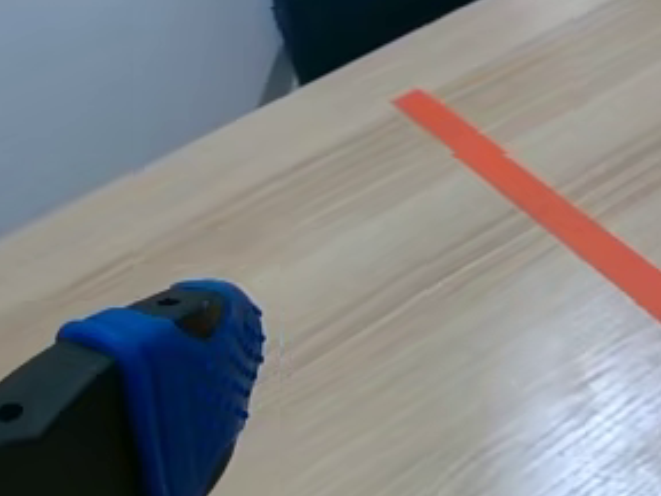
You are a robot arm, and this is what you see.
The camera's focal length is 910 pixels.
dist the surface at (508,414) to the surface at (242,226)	200 mm
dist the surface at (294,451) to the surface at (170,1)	1373 mm
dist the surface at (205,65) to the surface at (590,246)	1394 mm
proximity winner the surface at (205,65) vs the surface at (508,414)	The surface at (508,414)
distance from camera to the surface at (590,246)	407 mm
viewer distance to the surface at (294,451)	372 mm
